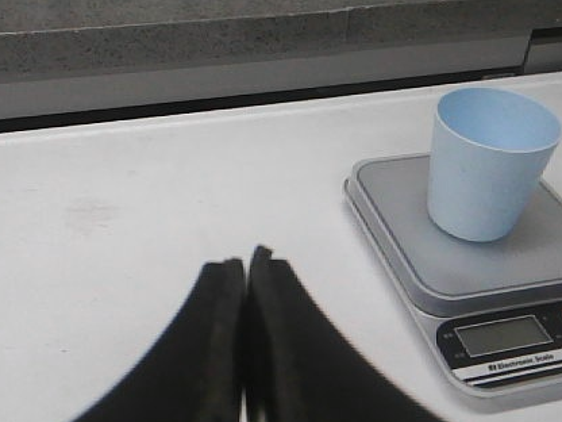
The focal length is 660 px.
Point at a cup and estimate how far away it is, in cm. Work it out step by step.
Pixel: (466, 167)
Endpoints: (469, 240), (506, 91)
Apparent span = sqrt((506 - 469)^2 + (240 - 91)^2) = 154 px
Actual span ≈ 10.2 cm
Distance = focal length * actual span / apparent span = 660 * 10.2 / 154 = 43.7 cm
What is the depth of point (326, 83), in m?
0.668
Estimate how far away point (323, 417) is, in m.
0.069
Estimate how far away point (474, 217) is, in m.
0.425
